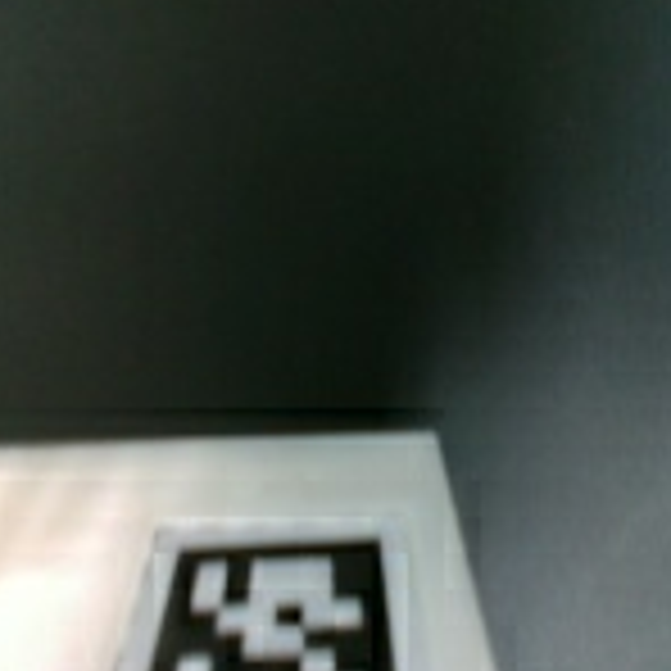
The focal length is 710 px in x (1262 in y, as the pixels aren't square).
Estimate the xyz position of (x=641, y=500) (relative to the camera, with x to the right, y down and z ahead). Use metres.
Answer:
(0.046, 0.014, 0.106)

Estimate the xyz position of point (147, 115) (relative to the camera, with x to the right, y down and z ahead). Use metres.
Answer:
(-0.026, -0.017, 0.098)

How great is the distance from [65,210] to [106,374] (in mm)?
14

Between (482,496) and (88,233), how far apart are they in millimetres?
61

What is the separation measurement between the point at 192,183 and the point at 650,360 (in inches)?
2.63

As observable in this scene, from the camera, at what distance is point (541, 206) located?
10.0 centimetres

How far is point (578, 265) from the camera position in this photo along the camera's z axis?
0.102 meters

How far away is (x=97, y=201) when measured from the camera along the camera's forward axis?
100mm

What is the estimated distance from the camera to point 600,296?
0.335 feet

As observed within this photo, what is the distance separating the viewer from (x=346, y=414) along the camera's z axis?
0.341 ft

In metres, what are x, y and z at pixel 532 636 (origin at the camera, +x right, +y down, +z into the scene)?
(0.030, 0.026, 0.109)

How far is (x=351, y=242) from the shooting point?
10.1 centimetres

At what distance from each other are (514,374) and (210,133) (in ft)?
0.155

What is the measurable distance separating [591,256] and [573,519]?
22 millimetres

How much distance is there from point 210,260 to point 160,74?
0.051 ft

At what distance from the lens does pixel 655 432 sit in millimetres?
105

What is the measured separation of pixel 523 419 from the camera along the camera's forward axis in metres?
0.105

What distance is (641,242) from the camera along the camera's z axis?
0.332ft
